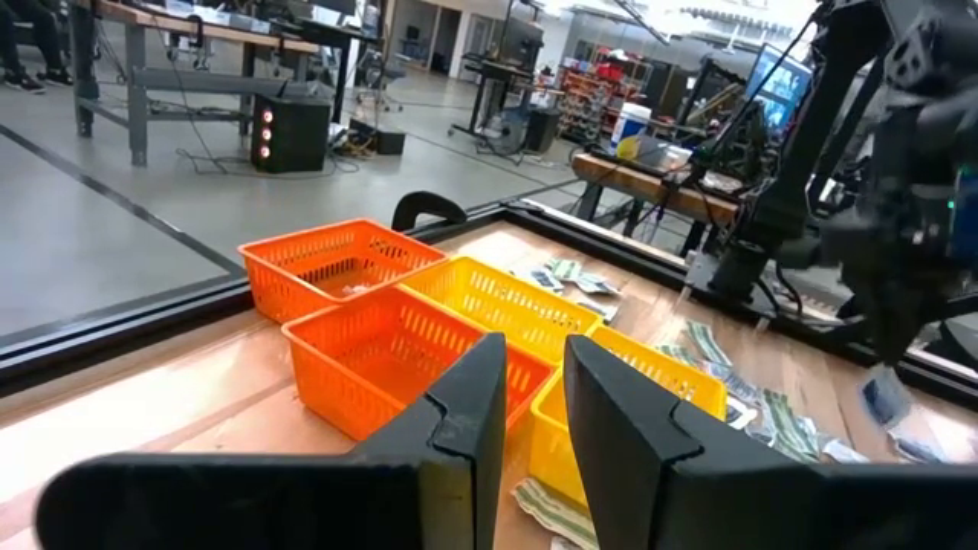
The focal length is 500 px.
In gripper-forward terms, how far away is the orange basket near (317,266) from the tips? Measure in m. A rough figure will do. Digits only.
0.35
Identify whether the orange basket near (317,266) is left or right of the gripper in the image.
left
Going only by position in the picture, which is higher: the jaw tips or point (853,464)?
the jaw tips
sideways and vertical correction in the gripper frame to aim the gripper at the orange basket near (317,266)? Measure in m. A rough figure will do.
left by 0.18; down by 0.09
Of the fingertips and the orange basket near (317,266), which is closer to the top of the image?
the orange basket near (317,266)
